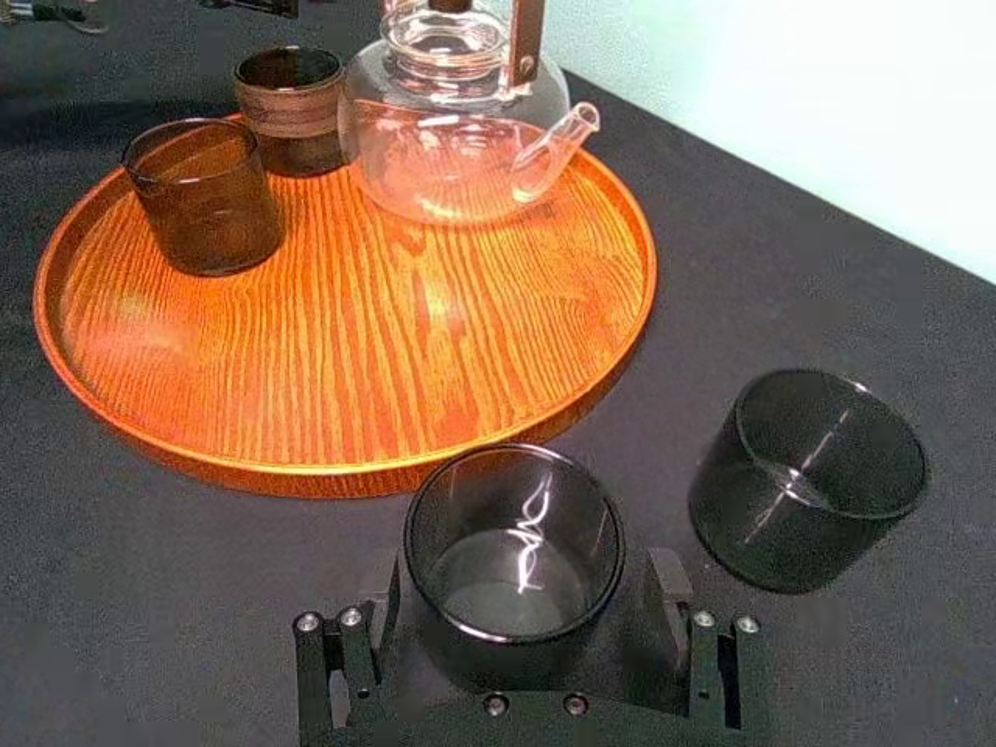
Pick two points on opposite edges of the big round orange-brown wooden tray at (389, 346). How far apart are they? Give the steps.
Real size ≈ 28.3 cm
Opposite edges: (40, 340), (647, 318)
Size in the image = sqrt((647 - 40)^2 + (340 - 318)^2) = 607 px
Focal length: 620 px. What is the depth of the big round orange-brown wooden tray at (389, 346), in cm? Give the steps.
Distance from the camera = focal length * real size / size in the image = 620 * 28.3 / 607 = 28.9 cm
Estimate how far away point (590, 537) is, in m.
0.208
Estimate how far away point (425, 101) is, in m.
0.328
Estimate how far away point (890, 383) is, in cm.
30.6
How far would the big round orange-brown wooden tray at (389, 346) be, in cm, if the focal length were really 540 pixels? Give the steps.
Distance from the camera = focal length * real size / size in the image = 540 * 28.3 / 607 = 25.2 cm
